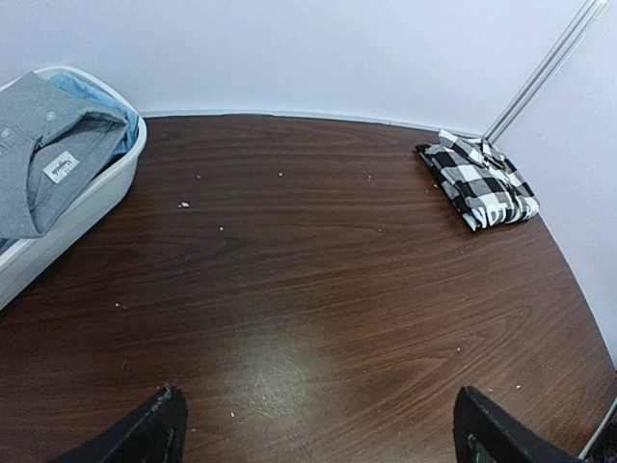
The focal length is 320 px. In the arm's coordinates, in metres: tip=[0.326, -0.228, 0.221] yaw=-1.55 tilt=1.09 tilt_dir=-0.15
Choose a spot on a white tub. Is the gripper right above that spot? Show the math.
White tub: pixel (93, 200)
Going straight down, the gripper lands at: (246, 432)
Error right in the picture: about -0.182 m
Error up in the picture: about 0.169 m
Picture right, in the arm's axes = (cos(yaw), sin(yaw)) = (cos(-1.55), sin(-1.55)) = (0.021, -1.000)
Picture up, in the arm's axes = (-sin(yaw), cos(yaw)) = (1.000, 0.021)
Move = error right * picture right + error up * picture up = -0.182 * (0.021, -1.000) + 0.169 * (1.000, 0.021) = (0.165, 0.186) m
Target = tip + move = (0.326, -0.228) + (0.165, 0.186) = (0.491, -0.042) m
Length of the move = sqrt(0.165^2 + 0.186^2) = 0.249 m
Lined up (within 0.02 m)? 0.249 >= 0.02, so no
